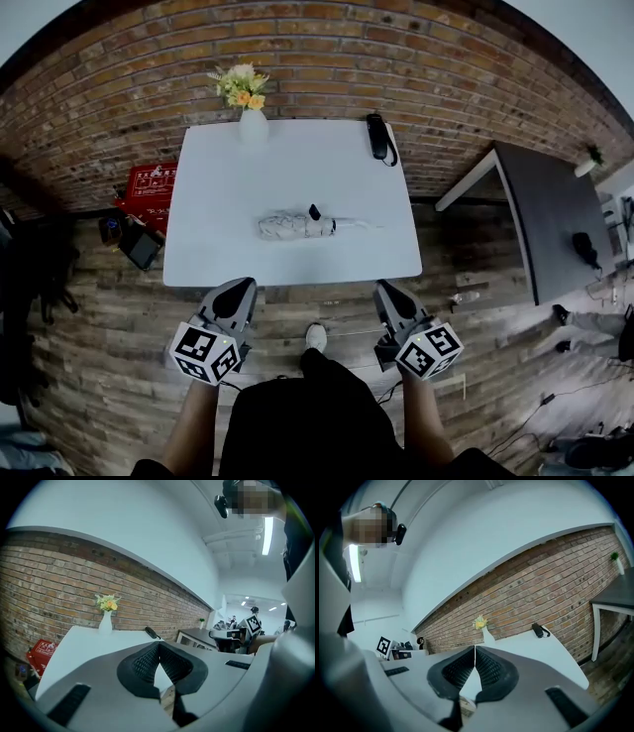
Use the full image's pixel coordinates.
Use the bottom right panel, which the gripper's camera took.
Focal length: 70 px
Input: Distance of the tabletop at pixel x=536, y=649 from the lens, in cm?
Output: Close to 33.5 cm.
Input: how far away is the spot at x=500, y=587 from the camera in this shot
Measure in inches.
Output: That's 26.4 in.
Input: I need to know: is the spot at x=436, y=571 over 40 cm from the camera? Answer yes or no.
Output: yes
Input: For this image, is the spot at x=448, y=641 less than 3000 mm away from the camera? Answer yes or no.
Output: yes
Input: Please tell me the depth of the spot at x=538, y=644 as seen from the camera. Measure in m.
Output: The camera is 0.357 m from the spot at x=538, y=644.
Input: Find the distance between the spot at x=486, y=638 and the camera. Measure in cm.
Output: That's 66.8 cm.
